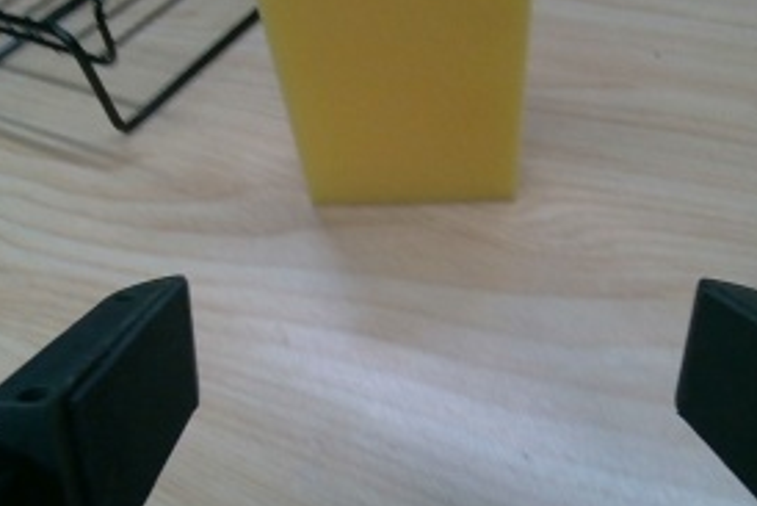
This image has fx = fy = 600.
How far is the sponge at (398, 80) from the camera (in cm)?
16.5
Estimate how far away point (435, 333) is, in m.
0.174
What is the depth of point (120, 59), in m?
0.281
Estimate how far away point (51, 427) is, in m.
0.062
